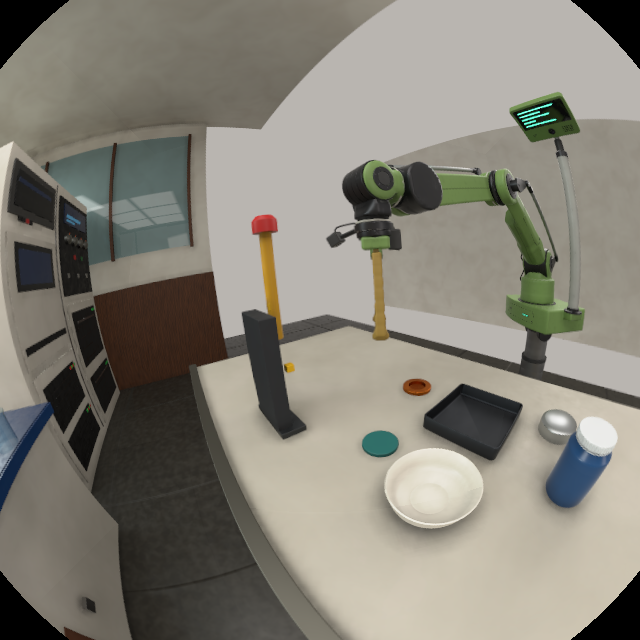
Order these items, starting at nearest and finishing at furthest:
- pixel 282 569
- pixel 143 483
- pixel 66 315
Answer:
pixel 282 569 < pixel 143 483 < pixel 66 315

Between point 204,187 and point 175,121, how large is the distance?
105.5 cm

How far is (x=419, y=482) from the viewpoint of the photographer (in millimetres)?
314

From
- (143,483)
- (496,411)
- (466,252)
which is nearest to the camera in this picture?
(496,411)

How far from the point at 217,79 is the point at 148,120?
1.045 meters

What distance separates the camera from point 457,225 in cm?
347.9

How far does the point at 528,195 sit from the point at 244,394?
13.533 feet

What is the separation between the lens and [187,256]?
250.0cm

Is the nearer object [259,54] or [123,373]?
[259,54]

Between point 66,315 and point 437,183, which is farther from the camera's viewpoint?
point 66,315

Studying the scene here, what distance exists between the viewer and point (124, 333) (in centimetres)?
215.8

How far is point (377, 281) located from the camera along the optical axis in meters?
0.383

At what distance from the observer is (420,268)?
436.9 cm

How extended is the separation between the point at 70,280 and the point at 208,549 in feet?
7.188

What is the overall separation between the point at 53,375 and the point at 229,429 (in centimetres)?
150.8

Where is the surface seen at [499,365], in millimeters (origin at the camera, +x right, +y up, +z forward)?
(1892, -480, 2071)

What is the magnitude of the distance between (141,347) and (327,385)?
262.8 centimetres

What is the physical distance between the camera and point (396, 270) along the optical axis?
4.892 metres

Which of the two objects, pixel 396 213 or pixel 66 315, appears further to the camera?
pixel 66 315

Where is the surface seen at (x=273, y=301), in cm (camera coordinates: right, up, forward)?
(-9.3, 3.7, 48.2)

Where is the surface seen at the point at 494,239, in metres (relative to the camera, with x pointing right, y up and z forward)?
(2.707, 1.249, 2.987)

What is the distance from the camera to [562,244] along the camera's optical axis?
6.753 ft

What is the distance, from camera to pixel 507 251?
2.851 m
